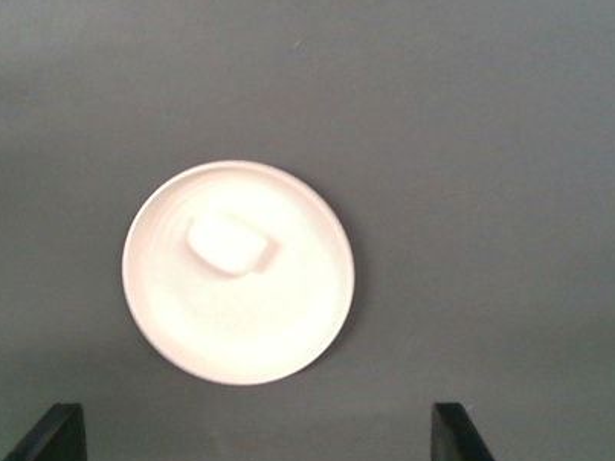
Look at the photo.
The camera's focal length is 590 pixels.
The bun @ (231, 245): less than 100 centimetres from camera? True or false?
true
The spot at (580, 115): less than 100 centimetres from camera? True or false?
true
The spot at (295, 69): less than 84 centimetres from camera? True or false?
true
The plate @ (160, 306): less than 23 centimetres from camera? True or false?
false
